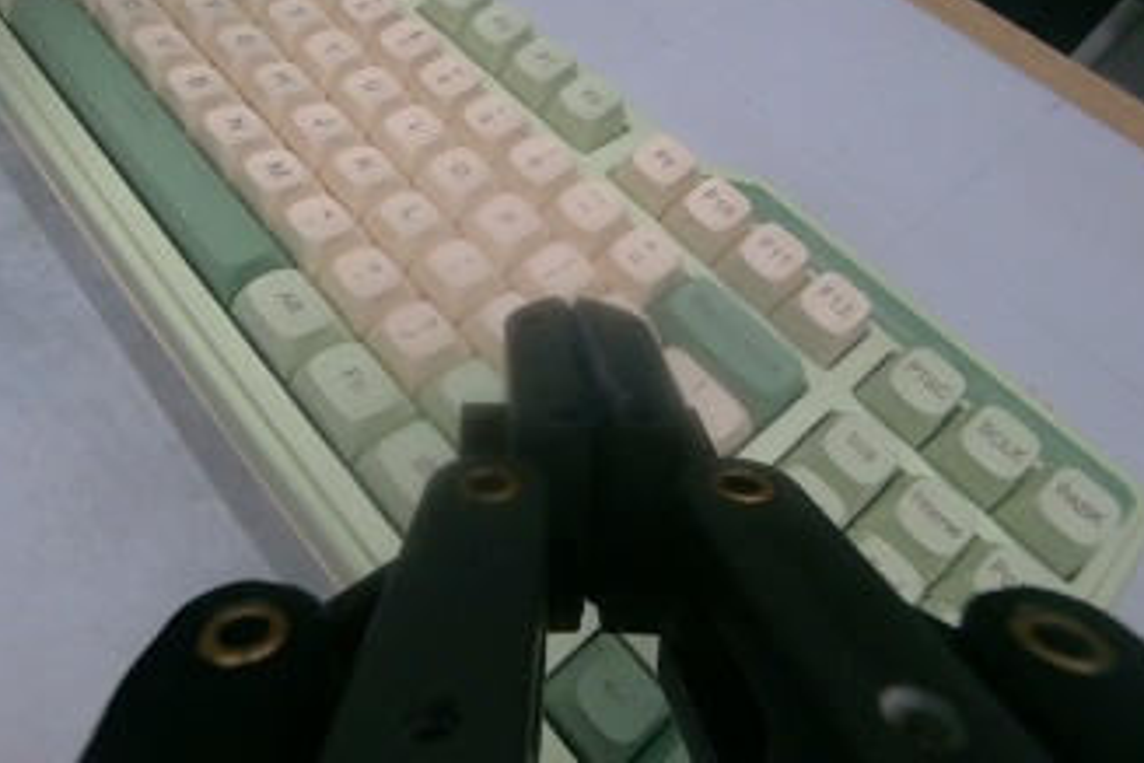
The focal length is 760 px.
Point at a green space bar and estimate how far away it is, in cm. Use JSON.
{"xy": [232, 250], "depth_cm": 16.8}
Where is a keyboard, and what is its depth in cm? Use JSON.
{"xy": [344, 159], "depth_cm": 18.9}
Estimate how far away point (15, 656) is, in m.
0.140
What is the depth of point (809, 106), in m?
0.300
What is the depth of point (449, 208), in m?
0.190
